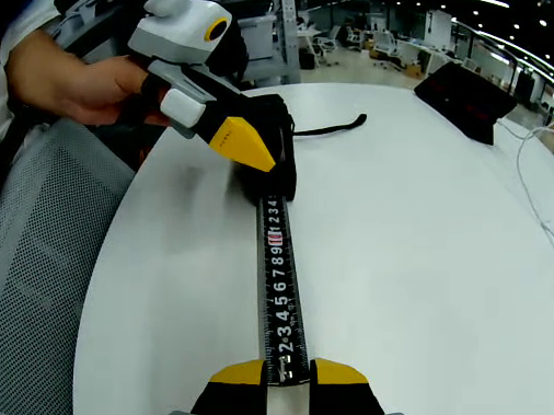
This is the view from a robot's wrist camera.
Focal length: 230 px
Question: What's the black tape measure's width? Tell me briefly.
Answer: 0.022 m, roughly.

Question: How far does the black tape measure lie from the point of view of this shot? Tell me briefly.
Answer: Close to 0.120 m.

